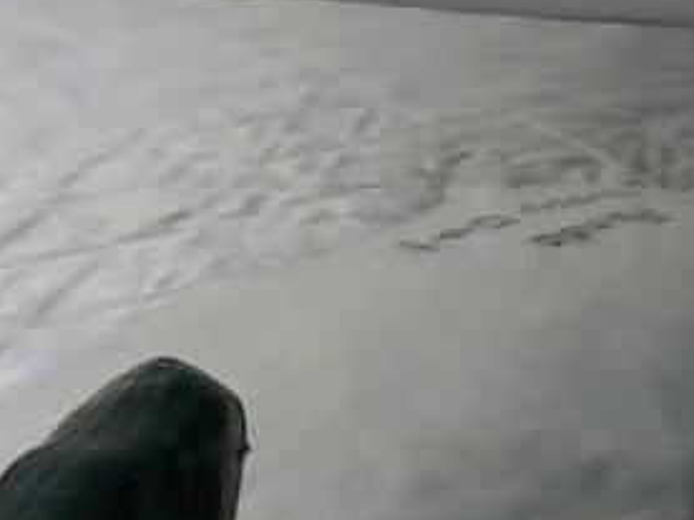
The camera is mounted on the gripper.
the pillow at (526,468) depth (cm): 35.5
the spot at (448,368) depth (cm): 39.7
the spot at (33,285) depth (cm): 80.6
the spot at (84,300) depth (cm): 78.4
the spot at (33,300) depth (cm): 78.4
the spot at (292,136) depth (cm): 105.0
